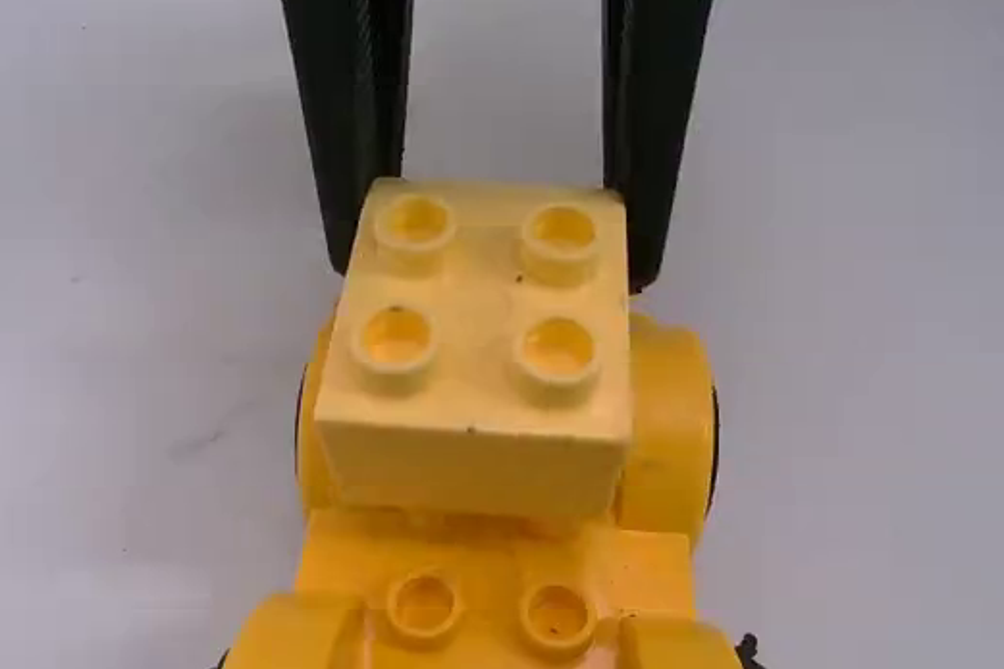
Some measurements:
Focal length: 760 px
A grasp on the paler yellow four-stud brick requires a jaw opening of about 32 millimeters.
The range from the camera to the paler yellow four-stud brick is 82 millimeters.
